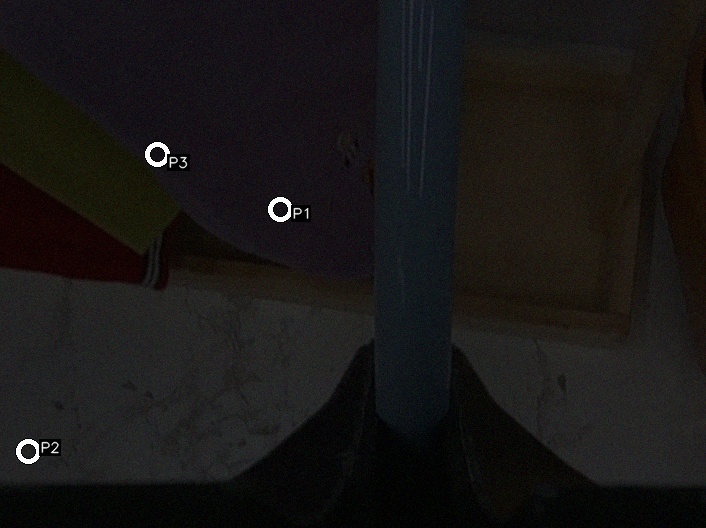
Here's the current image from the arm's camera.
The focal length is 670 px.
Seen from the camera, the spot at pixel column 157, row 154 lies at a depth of 322mm.
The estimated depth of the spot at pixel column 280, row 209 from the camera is 421mm.
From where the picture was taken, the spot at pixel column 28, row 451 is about 578mm away.
